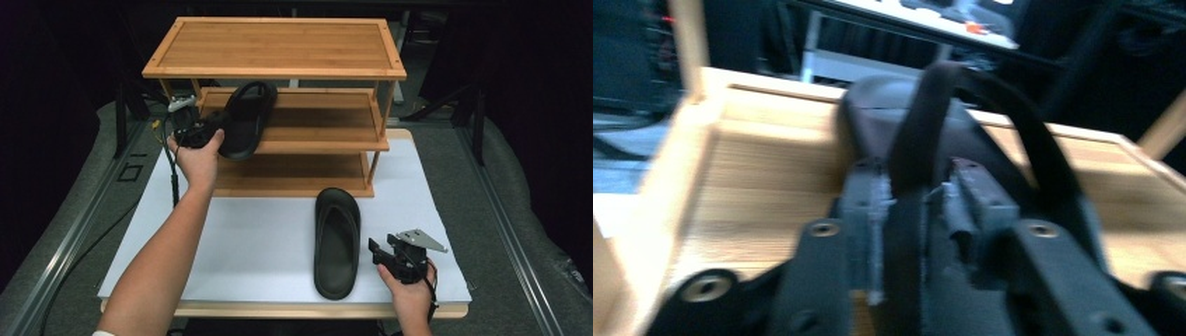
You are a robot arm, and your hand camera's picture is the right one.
The wooden shelf board seen at (753, 174) sits 15.5 centimetres from the camera.
Seen from the camera, the spot at pixel (610, 84) lies at a depth of 122.4 centimetres.
Of the spot at pixel (959, 47) and the spot at pixel (655, 261), the one sitting further away is the spot at pixel (959, 47).
distance from the spot at pixel (1099, 58) to the wooden shelf board seen at (753, 174) is roughly 149.8 centimetres
The spot at pixel (741, 244) has a depth from the camera of 12.3 centimetres.
